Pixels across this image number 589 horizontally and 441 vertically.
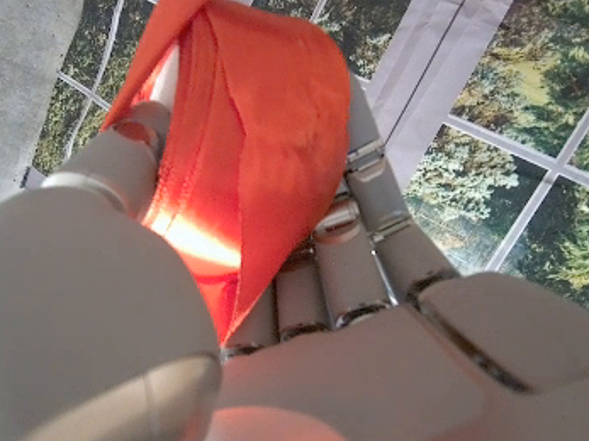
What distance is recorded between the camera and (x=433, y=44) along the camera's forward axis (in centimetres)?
47.4

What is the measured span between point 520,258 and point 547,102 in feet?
0.492

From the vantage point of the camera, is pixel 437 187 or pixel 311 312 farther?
pixel 437 187

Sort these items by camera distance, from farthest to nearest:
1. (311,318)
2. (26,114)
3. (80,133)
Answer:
(26,114), (80,133), (311,318)

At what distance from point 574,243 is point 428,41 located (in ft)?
0.832

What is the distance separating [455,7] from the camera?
0.470 meters

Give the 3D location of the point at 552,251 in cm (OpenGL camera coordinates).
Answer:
(25.4, -3.0, -41.5)

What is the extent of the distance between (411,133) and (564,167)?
0.490 ft

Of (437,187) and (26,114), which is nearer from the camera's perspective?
(437,187)

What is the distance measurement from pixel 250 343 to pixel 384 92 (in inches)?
17.33

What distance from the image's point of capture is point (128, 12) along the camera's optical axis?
68.8 cm

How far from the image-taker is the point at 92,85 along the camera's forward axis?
0.719 meters

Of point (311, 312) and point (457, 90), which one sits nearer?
point (311, 312)

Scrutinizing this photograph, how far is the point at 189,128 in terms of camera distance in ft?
0.308

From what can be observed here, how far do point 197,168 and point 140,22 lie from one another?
72.2 centimetres

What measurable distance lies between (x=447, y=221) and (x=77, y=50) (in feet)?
2.454

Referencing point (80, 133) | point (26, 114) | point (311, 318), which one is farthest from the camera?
point (26, 114)

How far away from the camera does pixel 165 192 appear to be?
92mm

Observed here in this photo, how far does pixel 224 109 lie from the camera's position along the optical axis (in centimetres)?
9.7

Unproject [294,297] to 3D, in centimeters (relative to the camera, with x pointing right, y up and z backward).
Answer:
(-0.1, -2.1, -11.2)

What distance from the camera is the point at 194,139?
0.094 metres

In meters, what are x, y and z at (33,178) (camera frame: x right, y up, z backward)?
(-0.585, 0.086, -0.779)

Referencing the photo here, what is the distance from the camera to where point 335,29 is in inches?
20.66
